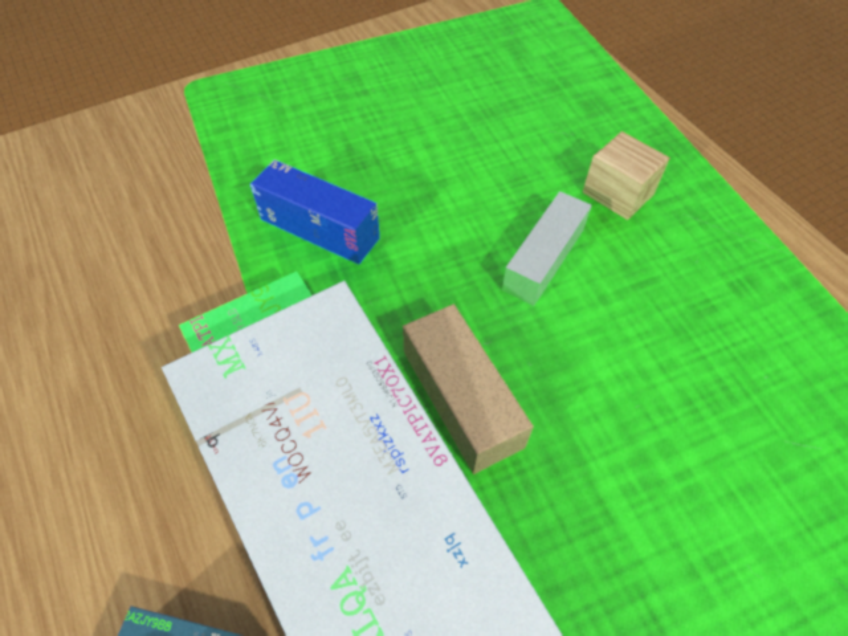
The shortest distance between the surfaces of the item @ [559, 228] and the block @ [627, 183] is 2.7 centimetres.
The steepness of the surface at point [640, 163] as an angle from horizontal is 0 deg.
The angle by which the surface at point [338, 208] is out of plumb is 90 deg.
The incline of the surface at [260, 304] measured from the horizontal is 0 deg.
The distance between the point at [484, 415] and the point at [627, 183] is 19.0 centimetres.
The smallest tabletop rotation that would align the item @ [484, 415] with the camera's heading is 28 deg.
